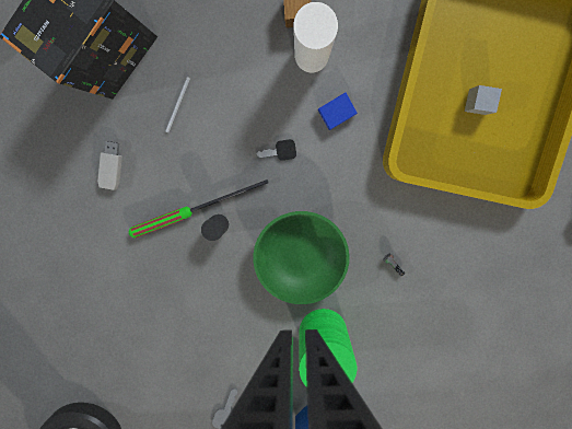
ok so the cylinder seen at (334, 338) and the bowl seen at (301, 257), which one is further away from the camera in this shot
The bowl
Based on this photo, what's the distance between the block seen at (337, 111) and the key seen at (280, 150), in inches?
Approx. 2.7 inches
Where along the depth axis is the key seen at (280, 150), counting from the camera, in inches?
Approx. 15.3 inches
Find the depth of the cap seen at (214, 227). Report lengths in inches.
Approx. 14.7 inches
At what distance from the camera does the block seen at (337, 111) appear, in inches?
Approx. 14.7 inches
How far into the scene is the bolt seen at (393, 264), counting from the camera, in inches?
Approx. 15.7 inches
Find the distance between pixel (111, 209) and the camera. Report lengths in inches.
Approx. 16.0 inches
